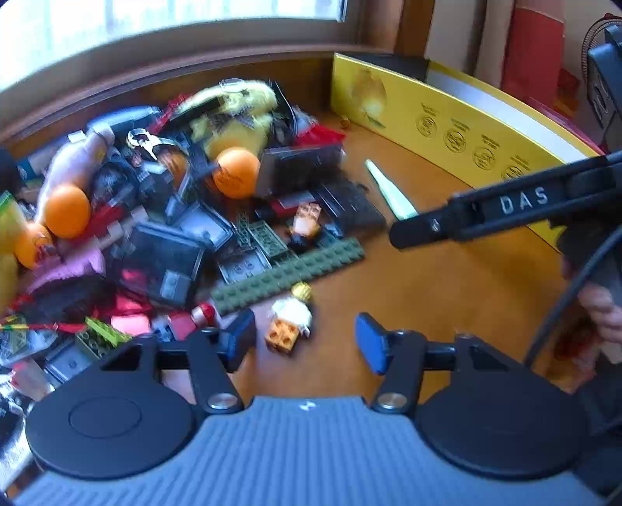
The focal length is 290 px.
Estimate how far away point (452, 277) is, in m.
0.208
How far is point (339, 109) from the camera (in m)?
0.402
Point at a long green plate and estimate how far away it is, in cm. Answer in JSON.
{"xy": [287, 272], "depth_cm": 19.0}
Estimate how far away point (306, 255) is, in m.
0.200
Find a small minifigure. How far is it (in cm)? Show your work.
Pixel: (290, 319)
Endpoints: (272, 313), (310, 322)
Size in the image = √((310 − 272)² + (322 − 313)²) = 39 px
Physical size ≈ 2.3 cm
Depth = focal length × physical size / size in the image = 290 × 2.3 / 39 = 17.1 cm
